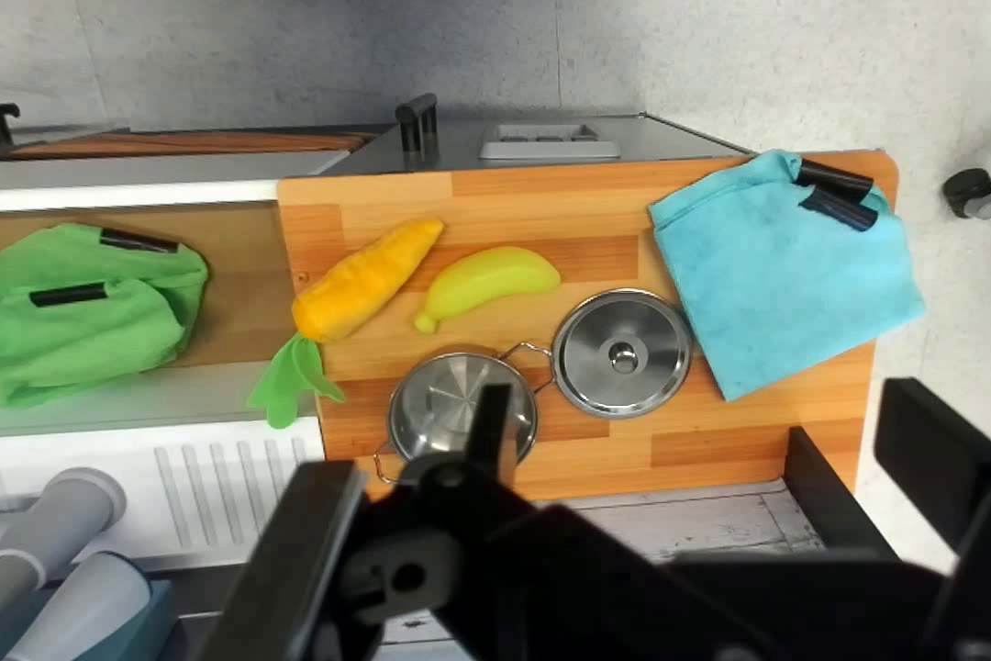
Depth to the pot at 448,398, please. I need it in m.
That's 0.464 meters.
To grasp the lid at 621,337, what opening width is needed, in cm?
Close to 9.7 centimeters.
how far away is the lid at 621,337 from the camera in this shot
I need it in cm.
The lid at 621,337 sits about 46.1 centimeters away.
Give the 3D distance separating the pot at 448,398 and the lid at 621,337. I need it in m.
About 0.127 meters apart.
